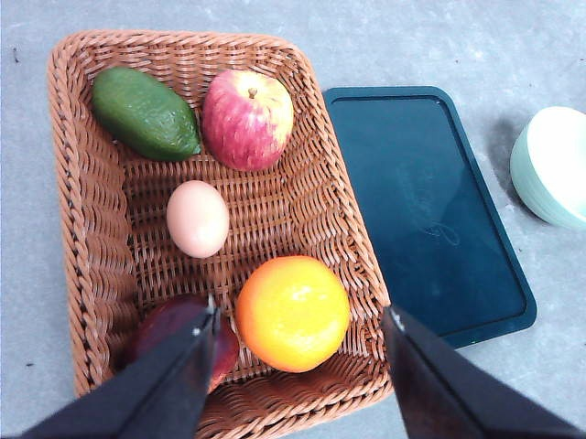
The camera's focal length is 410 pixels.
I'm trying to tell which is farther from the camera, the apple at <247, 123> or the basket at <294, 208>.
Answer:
the basket
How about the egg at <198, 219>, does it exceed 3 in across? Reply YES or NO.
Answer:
NO
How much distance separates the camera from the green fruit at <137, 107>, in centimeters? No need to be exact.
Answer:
29 cm
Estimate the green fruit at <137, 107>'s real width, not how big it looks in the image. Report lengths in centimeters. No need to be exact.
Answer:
5 cm
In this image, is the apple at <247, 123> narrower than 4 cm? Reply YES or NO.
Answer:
NO
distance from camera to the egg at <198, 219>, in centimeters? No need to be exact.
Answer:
29 cm
